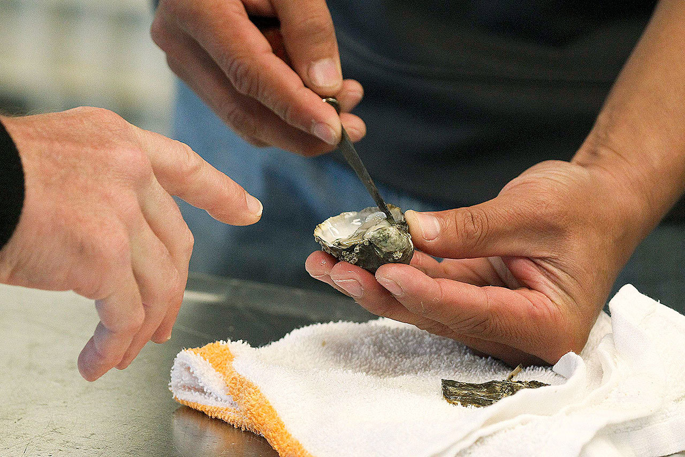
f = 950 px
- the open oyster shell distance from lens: 50cm
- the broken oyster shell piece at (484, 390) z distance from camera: 48cm
